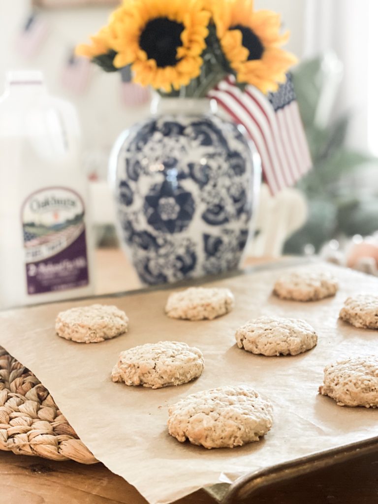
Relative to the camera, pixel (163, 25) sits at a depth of 100cm.
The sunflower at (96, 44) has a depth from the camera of 104cm.
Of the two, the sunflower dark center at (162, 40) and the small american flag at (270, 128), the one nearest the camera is the sunflower dark center.
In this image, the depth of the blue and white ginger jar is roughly 105cm.
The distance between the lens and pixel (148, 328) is 95cm.
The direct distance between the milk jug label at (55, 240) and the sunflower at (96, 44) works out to 22cm.
